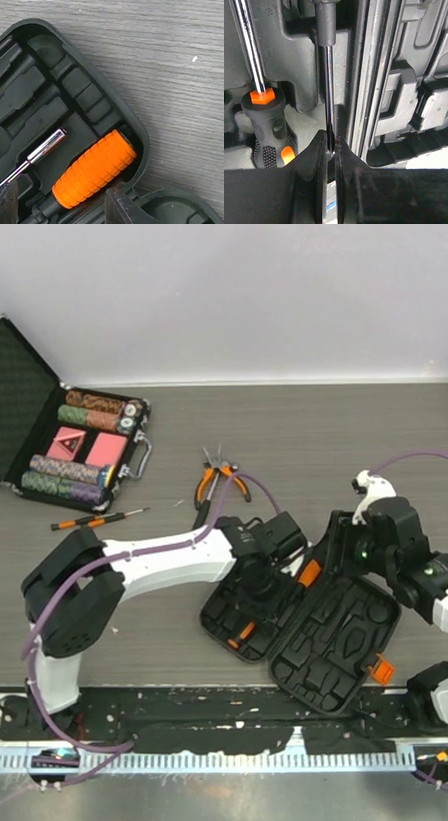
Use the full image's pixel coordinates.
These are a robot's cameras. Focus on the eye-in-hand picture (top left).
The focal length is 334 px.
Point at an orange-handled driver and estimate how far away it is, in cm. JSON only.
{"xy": [93, 168], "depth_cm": 22.6}
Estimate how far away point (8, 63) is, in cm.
25.1
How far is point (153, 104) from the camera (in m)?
0.23
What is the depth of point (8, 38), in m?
0.25
